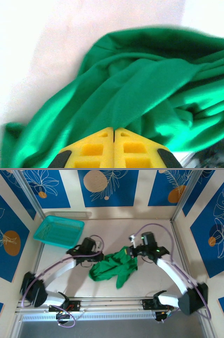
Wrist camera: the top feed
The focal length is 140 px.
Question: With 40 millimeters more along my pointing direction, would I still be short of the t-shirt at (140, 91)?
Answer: No.

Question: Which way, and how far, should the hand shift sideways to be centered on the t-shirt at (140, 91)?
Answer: 21 millimeters to the right or so.

